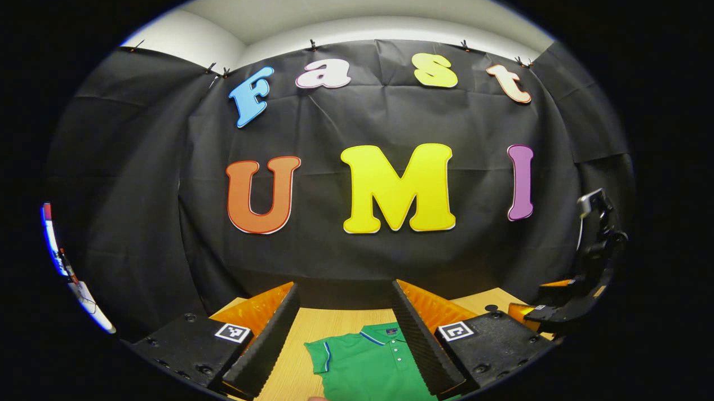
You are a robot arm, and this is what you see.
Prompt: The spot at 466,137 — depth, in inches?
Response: About 19.0 inches.

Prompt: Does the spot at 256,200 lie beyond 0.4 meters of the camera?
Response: Yes.

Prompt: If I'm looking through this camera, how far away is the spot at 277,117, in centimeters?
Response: About 52.3 centimeters.

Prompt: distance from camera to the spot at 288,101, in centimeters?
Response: About 52.1 centimeters.

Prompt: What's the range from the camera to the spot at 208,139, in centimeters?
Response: About 51.6 centimeters.

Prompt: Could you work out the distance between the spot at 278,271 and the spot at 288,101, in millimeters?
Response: About 665 millimeters.

